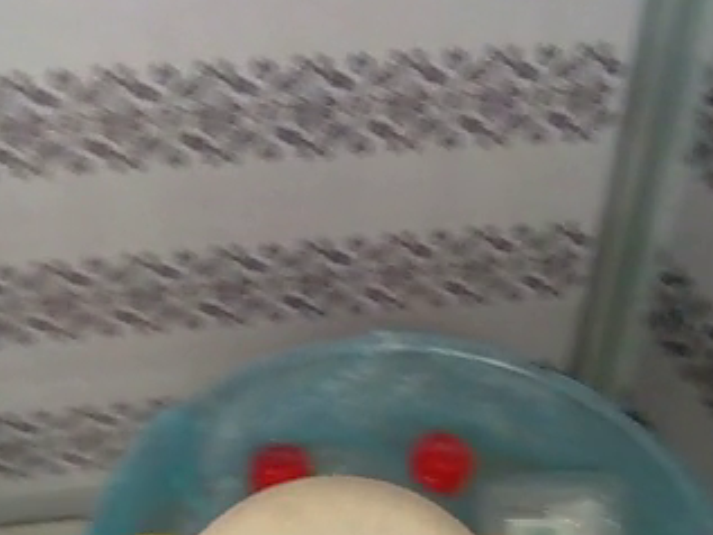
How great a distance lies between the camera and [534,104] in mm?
579

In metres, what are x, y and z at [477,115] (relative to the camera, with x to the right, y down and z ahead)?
(0.079, -0.099, 0.577)

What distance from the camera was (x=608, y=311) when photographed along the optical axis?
0.668 metres

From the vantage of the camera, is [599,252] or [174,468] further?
[599,252]

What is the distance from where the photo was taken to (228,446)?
428mm

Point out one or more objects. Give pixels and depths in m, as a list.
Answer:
- bin (401, 419): 0.466 m

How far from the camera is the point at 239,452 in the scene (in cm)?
43.3

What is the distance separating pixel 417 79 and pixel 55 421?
14.64 inches

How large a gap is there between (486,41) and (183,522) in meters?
0.336

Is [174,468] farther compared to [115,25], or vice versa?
[115,25]

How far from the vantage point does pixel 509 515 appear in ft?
1.315

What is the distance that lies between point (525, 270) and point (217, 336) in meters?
0.232

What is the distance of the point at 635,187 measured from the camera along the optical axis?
0.605 meters

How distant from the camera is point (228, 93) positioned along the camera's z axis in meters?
0.541

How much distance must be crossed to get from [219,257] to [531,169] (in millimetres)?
223

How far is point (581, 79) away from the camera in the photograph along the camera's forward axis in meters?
0.574

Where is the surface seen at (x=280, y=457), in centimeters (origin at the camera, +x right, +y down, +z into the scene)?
(-3.9, 9.5, 44.4)

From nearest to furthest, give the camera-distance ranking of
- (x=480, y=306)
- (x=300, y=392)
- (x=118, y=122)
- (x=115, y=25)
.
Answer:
(x=300, y=392)
(x=115, y=25)
(x=118, y=122)
(x=480, y=306)
